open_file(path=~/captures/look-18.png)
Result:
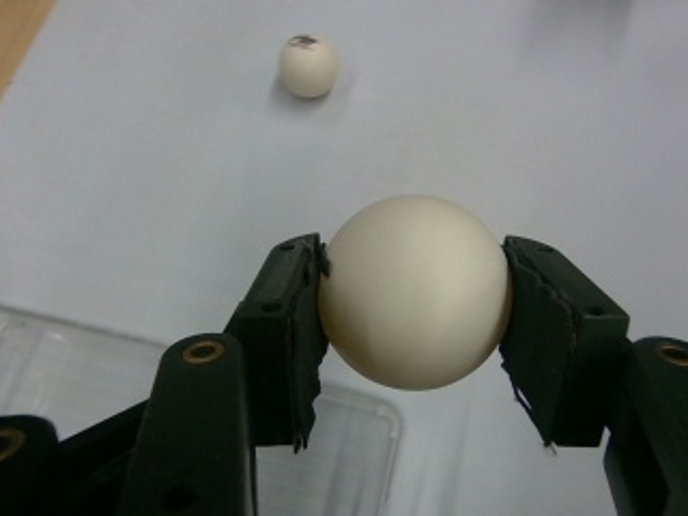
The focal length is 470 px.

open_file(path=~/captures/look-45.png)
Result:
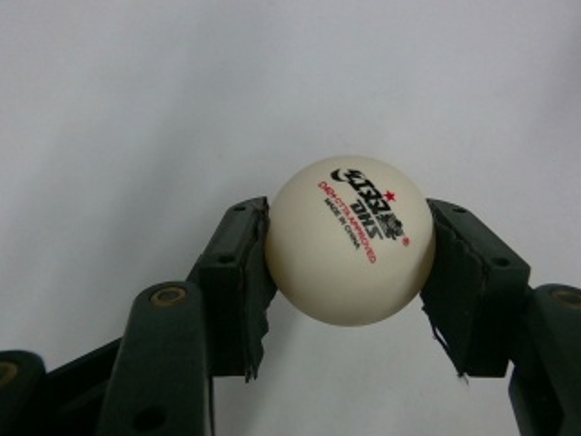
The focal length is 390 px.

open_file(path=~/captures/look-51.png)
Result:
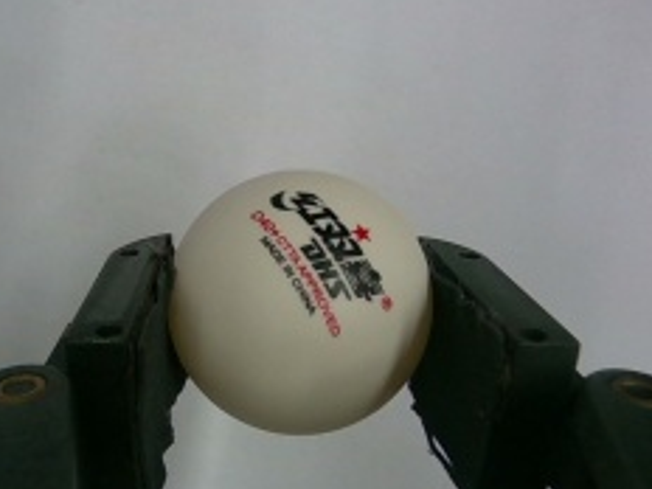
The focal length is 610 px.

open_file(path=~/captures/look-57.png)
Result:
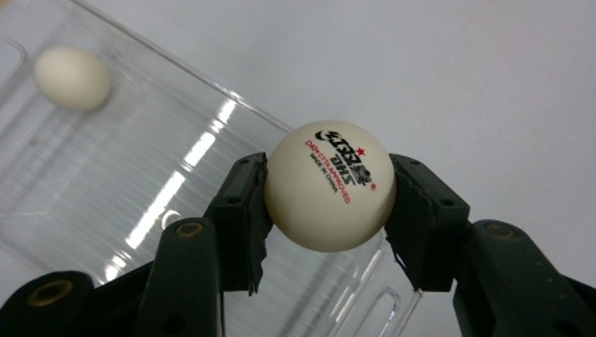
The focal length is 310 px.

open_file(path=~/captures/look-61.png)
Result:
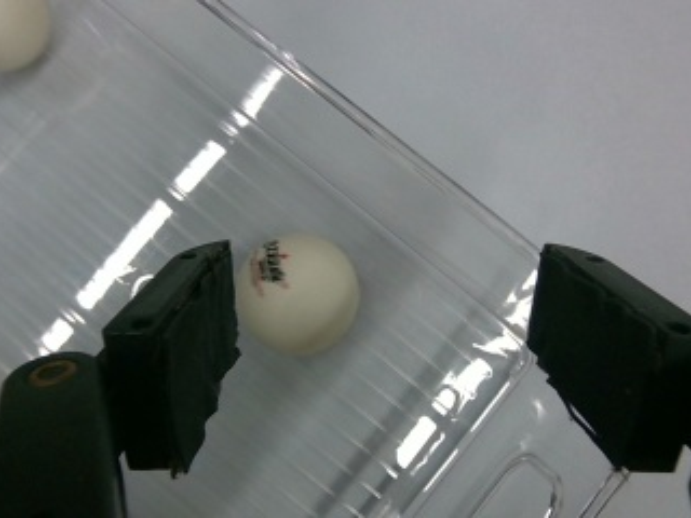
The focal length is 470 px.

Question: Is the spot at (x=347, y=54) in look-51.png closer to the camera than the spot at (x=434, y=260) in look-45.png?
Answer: no

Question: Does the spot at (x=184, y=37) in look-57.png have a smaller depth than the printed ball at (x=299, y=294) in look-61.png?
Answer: no

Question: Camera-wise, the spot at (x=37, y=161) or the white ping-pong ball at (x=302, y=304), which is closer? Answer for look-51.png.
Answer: white ping-pong ball at (x=302, y=304)

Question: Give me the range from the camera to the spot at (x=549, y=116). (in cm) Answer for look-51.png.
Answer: 20.9

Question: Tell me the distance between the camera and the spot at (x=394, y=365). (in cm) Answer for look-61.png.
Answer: 18.0

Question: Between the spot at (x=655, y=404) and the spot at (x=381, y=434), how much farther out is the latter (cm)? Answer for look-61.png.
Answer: 11.0

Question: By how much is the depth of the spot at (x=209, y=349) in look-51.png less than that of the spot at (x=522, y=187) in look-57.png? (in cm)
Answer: 14.3

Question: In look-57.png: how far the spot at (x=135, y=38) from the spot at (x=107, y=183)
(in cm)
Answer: 10.7

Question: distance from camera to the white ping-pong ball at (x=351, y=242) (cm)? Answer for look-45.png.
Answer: 6.9

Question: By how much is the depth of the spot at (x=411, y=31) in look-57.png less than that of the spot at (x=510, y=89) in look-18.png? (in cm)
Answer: 8.9

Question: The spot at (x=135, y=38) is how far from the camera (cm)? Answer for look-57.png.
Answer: 22.2

